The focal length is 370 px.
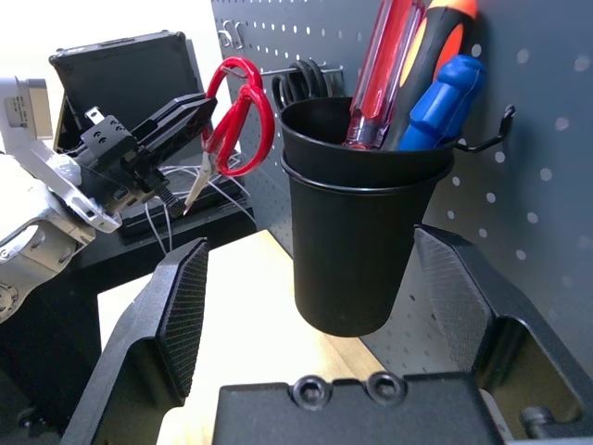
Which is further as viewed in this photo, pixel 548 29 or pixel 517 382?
pixel 548 29

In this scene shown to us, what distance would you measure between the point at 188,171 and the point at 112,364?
2.974 feet

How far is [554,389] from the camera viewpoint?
0.067 metres

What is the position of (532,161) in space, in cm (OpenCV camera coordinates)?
(13.2, -3.3, 19.9)

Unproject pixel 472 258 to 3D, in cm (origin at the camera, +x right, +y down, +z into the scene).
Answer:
(4.8, 1.0, 9.7)

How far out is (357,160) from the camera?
21.1 centimetres

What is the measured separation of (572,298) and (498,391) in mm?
168

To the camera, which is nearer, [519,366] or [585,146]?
[519,366]

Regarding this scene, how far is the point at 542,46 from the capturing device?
175 millimetres

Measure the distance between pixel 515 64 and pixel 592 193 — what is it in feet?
0.249

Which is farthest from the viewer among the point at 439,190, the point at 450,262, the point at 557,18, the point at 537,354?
the point at 439,190

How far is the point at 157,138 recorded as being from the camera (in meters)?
0.305

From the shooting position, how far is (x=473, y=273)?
9.1 centimetres

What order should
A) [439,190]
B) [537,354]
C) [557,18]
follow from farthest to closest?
[439,190]
[557,18]
[537,354]

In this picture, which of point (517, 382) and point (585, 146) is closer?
point (517, 382)

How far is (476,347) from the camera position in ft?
0.278

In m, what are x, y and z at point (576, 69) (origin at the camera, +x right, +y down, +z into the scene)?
(0.132, -0.071, 0.168)

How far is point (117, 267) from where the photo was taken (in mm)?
778

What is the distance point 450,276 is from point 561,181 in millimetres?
138

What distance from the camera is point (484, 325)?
8.1 centimetres

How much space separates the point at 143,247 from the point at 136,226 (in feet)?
0.170

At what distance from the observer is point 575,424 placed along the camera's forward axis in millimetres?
62
